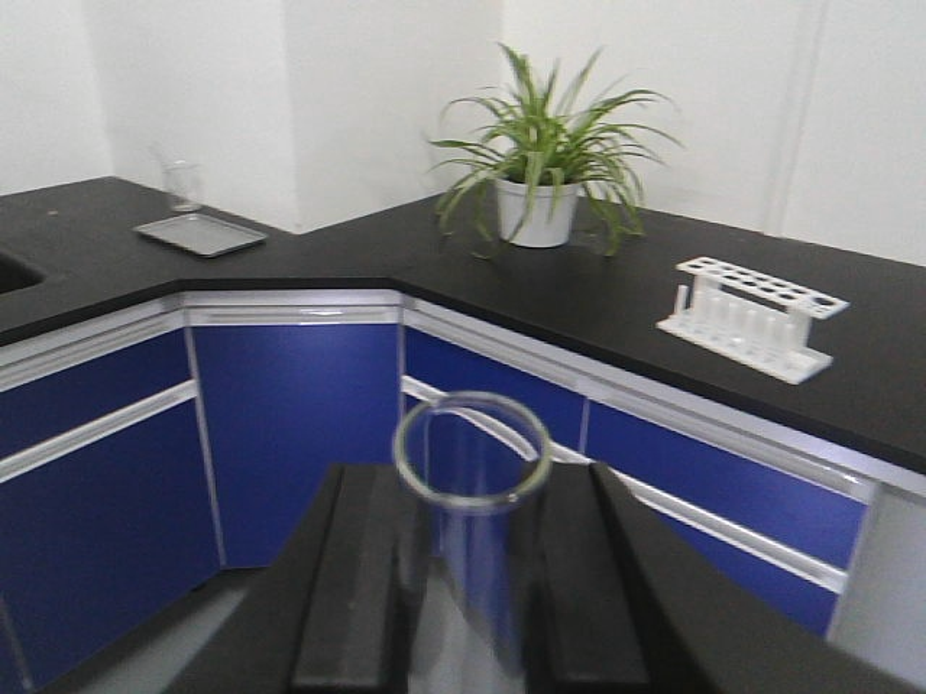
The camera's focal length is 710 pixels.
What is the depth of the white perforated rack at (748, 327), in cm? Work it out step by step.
Physical size ≈ 13.2 cm
Edges: (738, 360), (767, 274)
Apparent size = √((767 − 738)² + (360 − 274)²) = 91 px
Distance from the camera = focal length × physical size ÷ apparent size = 710 × 13.2 ÷ 91 = 103.0 cm
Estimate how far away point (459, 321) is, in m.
1.191
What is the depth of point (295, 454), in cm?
139.5
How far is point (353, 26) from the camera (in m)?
1.389
